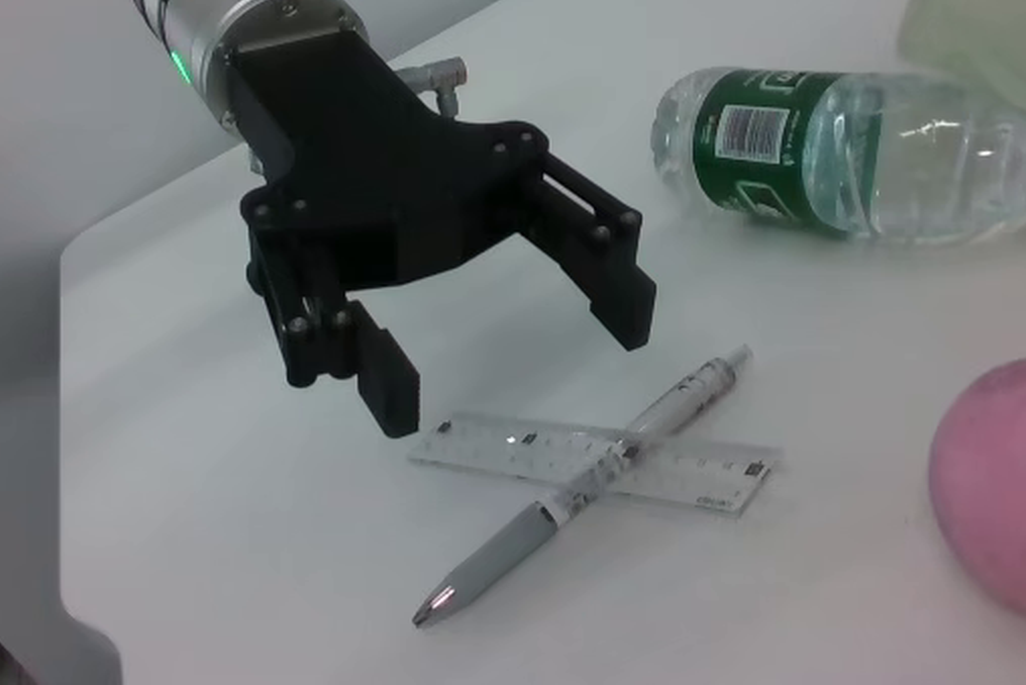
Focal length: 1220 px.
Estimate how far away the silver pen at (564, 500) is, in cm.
42.5
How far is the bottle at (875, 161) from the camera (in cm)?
44.7
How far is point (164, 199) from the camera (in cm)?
84.2
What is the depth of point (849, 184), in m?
0.44
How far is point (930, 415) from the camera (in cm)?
38.2
